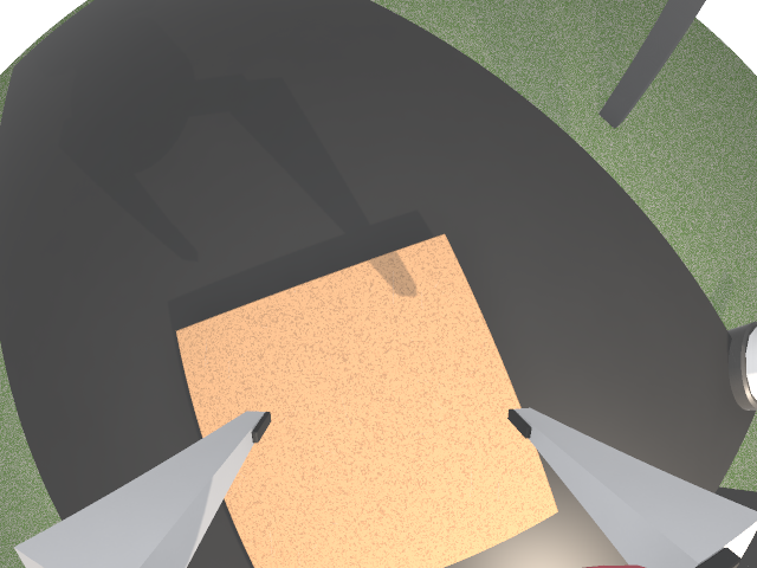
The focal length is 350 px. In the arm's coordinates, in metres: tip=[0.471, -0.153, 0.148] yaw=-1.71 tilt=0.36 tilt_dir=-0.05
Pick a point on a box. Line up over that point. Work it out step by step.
Box: at (369, 418)
Spot straight below the gripper: (388, 412)
Error right in the image ≈ -0.011 m
Error up in the image ≈ -0.003 m
Image right, in the arm's axes = (cos(yaw), sin(yaw)) = (cos(-1.71), sin(-1.71)) = (-0.139, -0.990)
Image up, in the arm's axes = (-sin(yaw), cos(yaw)) = (0.990, -0.139)
Move = error right × image right + error up × image up = -0.011 × (-0.139, -0.990) + (-0.003) × (0.990, -0.139) = (-0.001, 0.011) m
Goal = tip + move = (0.471, -0.153) + (-0.001, 0.011) = (0.470, -0.142) m
Length of the move = √((-0.001)² + 0.011²) = 0.011 m
Lined up already (within 0.02 m)? 0.011 < 0.02, so yes
